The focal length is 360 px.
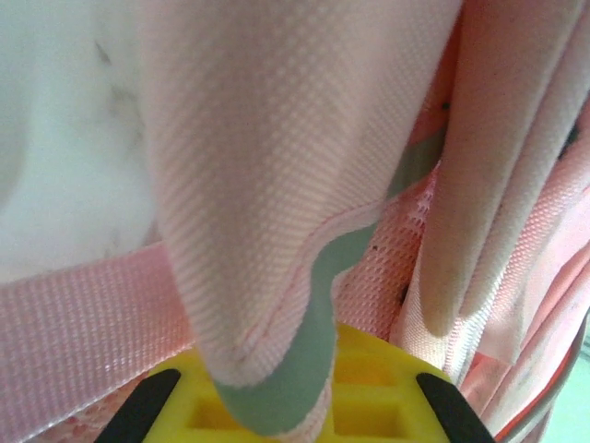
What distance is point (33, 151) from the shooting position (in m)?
0.07

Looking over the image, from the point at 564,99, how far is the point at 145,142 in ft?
0.28

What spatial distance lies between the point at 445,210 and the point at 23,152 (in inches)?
3.42

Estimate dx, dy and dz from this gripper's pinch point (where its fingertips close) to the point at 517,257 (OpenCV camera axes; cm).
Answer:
(5.9, -2.0, 0.0)

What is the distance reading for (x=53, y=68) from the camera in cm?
6.4

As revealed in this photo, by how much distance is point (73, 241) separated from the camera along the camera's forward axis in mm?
77

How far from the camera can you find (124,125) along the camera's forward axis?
0.248 feet

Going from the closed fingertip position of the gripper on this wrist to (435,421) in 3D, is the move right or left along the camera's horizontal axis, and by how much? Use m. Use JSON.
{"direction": "right", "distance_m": 0.020}

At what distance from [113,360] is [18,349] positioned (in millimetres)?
20

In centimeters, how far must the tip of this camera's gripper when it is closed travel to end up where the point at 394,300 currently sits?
2.9

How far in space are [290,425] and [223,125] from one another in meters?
0.04

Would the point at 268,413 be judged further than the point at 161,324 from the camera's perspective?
No

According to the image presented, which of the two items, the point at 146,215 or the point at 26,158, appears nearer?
the point at 26,158

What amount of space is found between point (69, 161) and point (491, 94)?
8.4 cm

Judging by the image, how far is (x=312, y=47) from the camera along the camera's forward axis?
1.78 inches

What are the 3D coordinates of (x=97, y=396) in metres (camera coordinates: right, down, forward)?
(-0.048, 0.043, 0.087)

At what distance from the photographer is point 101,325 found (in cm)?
8.4

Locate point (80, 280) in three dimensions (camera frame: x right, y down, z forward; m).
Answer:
(-0.048, 0.013, 0.080)

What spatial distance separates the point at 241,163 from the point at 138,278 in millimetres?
56

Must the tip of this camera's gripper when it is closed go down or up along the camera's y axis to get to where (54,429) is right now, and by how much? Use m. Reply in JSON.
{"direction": "down", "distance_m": 0.020}

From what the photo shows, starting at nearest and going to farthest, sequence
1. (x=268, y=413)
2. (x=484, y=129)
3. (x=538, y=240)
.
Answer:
(x=268, y=413) → (x=484, y=129) → (x=538, y=240)

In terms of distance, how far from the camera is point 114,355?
0.09m

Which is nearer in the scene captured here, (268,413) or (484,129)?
(268,413)

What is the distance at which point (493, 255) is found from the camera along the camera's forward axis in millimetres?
82

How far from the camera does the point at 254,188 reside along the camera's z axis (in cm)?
4.9

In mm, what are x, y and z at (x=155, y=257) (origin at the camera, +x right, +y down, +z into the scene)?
(-35, 9, 90)

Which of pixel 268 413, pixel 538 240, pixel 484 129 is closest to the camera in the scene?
pixel 268 413
